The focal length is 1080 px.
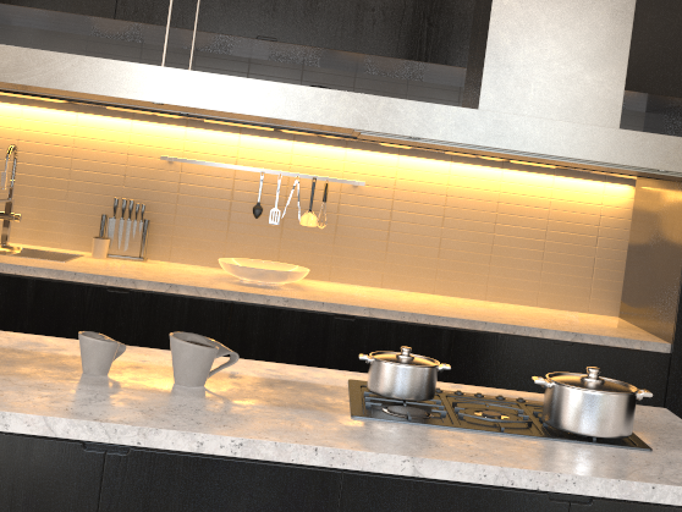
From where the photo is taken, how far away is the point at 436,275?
6318mm

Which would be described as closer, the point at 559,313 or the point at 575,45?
the point at 575,45

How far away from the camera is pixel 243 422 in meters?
2.71

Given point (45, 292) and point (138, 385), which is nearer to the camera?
point (138, 385)

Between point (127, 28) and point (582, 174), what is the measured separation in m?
2.70

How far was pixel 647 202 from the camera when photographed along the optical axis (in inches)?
237

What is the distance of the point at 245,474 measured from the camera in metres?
2.56

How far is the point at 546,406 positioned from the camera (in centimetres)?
301

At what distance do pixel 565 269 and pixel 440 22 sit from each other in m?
1.85

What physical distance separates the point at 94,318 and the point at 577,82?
125 inches

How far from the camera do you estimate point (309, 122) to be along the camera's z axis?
2.72m

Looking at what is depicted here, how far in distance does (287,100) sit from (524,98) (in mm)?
618

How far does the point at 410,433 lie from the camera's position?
2.80 m

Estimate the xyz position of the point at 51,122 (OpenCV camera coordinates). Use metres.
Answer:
(-1.63, -0.76, 6.22)

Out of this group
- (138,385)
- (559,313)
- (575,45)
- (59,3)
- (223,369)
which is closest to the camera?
(575,45)

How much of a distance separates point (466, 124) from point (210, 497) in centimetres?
109

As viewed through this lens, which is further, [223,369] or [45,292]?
[45,292]

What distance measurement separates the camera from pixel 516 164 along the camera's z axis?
20.6 feet

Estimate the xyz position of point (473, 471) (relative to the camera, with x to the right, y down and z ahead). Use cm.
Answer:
(31, 50, 257)

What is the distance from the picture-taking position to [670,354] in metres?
5.36

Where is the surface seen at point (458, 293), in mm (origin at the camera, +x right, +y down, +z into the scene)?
(690, 220, 6326)

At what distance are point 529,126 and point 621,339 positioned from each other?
2.89 metres

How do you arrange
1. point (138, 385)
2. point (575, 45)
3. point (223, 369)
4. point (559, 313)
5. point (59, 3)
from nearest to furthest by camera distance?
point (575, 45), point (138, 385), point (223, 369), point (59, 3), point (559, 313)
